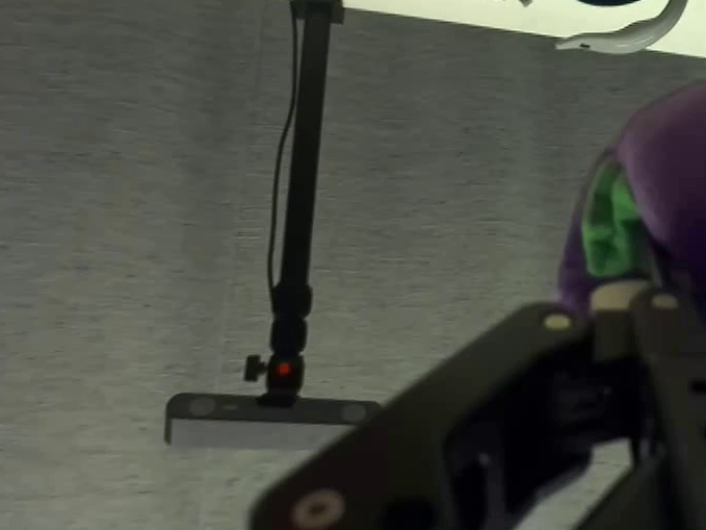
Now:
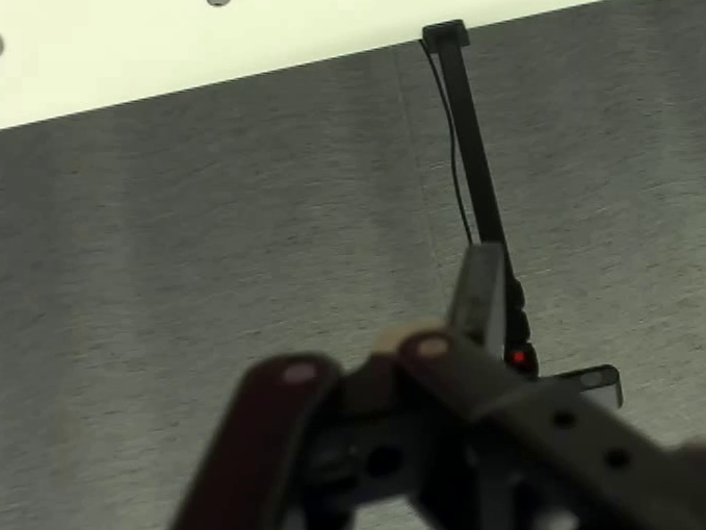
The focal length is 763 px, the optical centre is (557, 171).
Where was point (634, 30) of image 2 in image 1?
[521, 61]
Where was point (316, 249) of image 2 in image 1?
[106, 175]
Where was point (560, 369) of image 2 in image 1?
[333, 382]
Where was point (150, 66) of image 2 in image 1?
out of view
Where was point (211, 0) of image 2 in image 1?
out of view
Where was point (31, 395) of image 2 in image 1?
out of view
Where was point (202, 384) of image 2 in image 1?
out of view
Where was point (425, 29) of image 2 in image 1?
out of view
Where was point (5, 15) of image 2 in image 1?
out of view
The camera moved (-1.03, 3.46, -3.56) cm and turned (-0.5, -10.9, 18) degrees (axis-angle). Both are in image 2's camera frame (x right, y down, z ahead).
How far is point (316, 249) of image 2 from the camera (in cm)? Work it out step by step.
Same point in image 1: (106, 175)
Lens distortion: small
With the camera's turn undone = (106, 175) rotated by (0.5, 10.9, -18) degrees = (302, 274)
Disparity in y = 274 - 249 = 25 px
Pixels from centre = 274 - 171 = 103 px
Depth = (focal length * move down - pixels from centre * move ahead) / disparity = (763 * 3.46 - 103 * (-3.56)) / 25 = (2639.98 - (-366.68)) / 25 = 3006.66 / 25 = 120.3 cm
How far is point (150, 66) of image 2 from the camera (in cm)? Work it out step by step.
Same point in image 1: out of view, so can't triangulate
Estimated depth: about 75.3 cm
